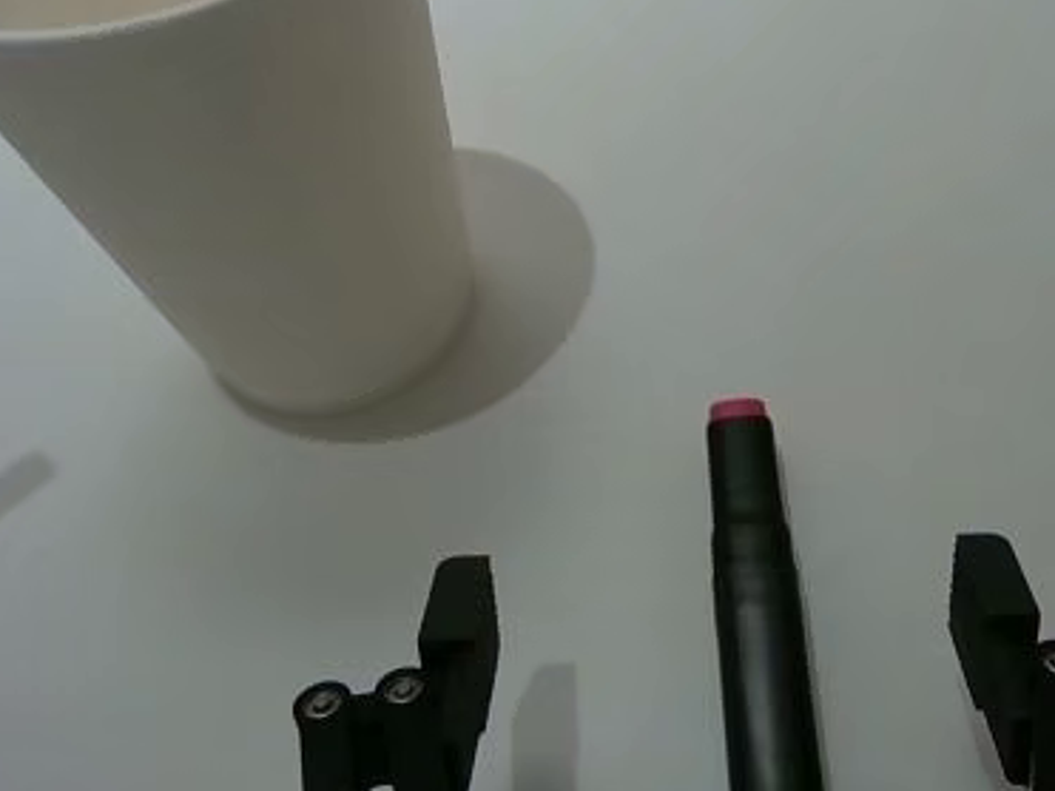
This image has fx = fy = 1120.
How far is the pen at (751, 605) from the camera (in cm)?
20.4
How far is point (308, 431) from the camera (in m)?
0.246
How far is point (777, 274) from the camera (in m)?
0.267
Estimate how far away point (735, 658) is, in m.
0.193
